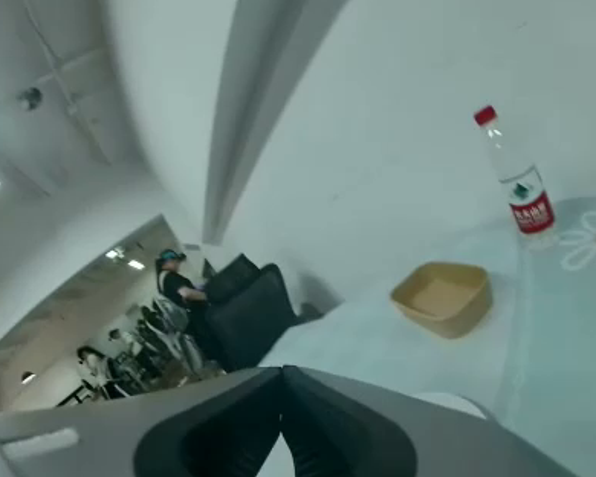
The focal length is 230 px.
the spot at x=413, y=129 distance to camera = 19.3 in
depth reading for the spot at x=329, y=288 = 49.3 in
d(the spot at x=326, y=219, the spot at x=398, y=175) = 15.1 in
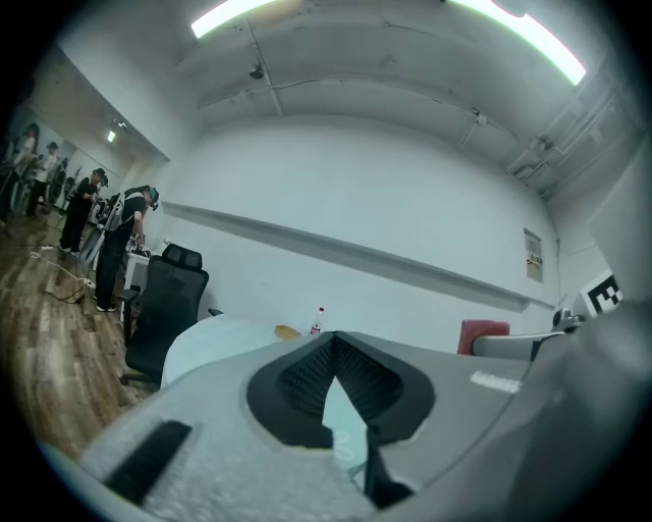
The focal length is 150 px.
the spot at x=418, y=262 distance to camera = 41.4 in
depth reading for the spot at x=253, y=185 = 51.9 in
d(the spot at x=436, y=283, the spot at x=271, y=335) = 51.1 in
